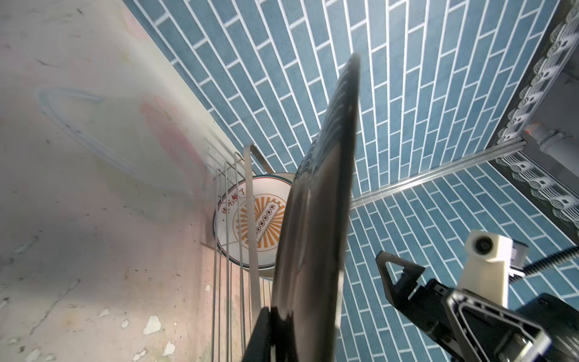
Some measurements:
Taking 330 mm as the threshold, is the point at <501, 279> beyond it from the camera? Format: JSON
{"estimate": false}
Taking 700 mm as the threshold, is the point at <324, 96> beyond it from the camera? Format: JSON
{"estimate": false}
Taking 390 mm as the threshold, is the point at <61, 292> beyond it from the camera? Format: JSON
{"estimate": false}
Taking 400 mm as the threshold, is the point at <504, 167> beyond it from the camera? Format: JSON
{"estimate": true}
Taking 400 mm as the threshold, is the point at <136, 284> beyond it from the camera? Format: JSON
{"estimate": false}
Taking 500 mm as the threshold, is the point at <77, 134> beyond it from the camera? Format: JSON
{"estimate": false}
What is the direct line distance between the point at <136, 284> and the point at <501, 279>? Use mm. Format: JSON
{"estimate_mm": 388}
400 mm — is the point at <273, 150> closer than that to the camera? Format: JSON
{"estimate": false}
